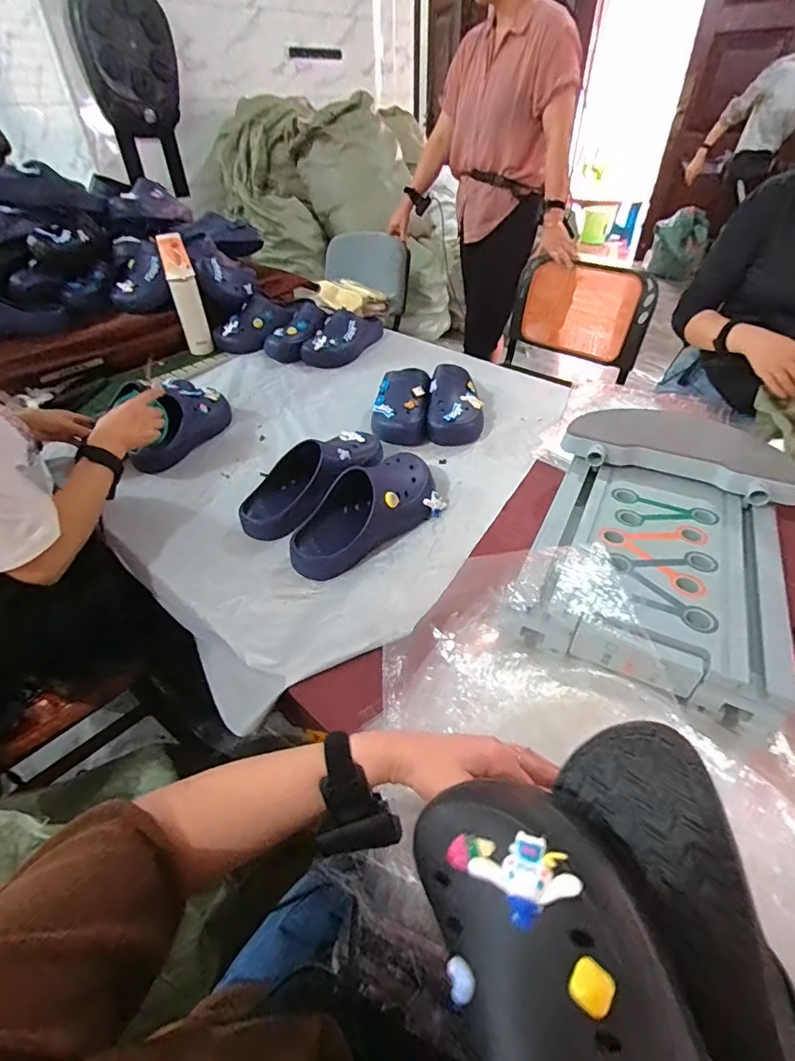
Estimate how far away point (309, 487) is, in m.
0.785
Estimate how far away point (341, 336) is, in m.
1.287
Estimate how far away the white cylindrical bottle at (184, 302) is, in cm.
124.9
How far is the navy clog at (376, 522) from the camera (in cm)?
76.9
